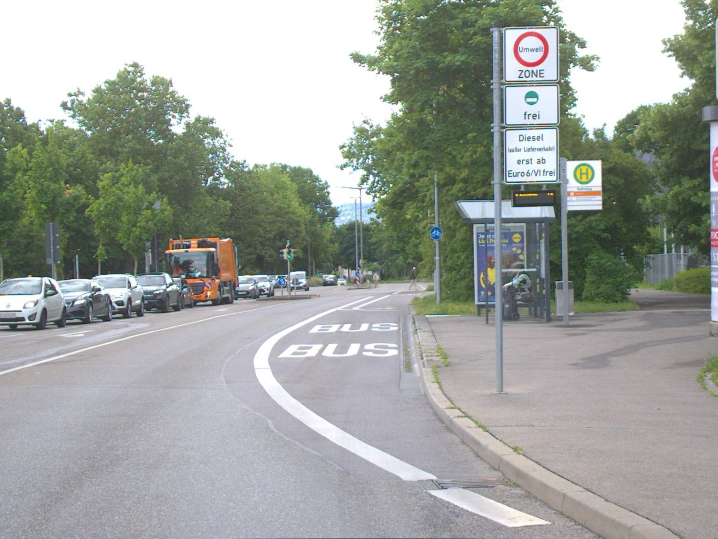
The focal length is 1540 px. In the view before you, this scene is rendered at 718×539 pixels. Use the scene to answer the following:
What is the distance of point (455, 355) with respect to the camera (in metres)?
22.5

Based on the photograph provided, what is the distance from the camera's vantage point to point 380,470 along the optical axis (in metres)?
11.4

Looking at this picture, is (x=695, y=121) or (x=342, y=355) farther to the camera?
(x=695, y=121)

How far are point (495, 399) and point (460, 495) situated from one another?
19.3 ft

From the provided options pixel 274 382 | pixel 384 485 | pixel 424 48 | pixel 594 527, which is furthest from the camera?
pixel 424 48

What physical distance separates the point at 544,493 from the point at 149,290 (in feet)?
155

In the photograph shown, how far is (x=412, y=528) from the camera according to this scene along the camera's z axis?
8958 millimetres

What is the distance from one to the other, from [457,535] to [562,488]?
3.53ft

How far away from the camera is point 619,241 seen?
47.7m

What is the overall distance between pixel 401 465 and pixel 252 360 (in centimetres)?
1297

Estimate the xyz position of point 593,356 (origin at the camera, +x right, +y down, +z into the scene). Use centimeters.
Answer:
(342, 126, 2245)

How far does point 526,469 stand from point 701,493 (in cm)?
144

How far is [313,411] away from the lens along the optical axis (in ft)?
52.8

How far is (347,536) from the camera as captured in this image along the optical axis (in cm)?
874

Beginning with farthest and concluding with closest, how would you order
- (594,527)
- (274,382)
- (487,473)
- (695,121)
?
(695,121), (274,382), (487,473), (594,527)

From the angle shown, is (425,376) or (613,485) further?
(425,376)

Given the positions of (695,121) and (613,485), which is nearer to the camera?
(613,485)

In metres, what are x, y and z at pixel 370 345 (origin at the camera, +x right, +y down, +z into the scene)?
(0.21, 1.38, 28.12)

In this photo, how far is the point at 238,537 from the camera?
872 cm

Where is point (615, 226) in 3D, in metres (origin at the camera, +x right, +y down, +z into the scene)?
(7.68, -1.28, 46.05)

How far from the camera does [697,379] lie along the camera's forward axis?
61.2 feet

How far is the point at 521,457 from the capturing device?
11.1 m

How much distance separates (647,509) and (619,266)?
123ft
